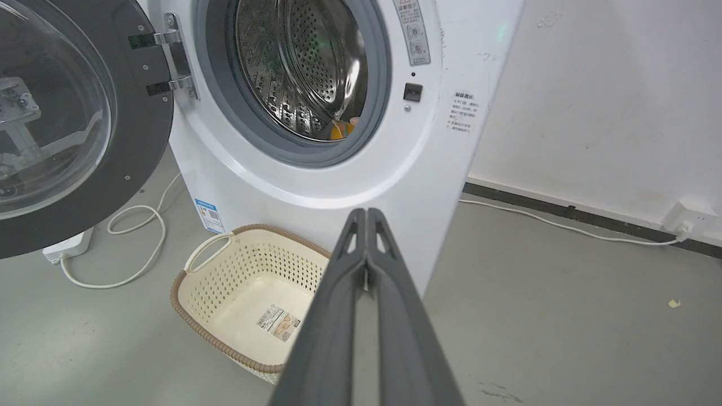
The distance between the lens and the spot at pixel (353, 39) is 69.9 cm.
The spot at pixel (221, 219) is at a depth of 70.3 cm.
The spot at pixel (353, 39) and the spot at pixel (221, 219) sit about 57.0 cm from each other.
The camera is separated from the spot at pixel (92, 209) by 44.9 cm.
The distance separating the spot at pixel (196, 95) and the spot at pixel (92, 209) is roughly 26.5 cm.
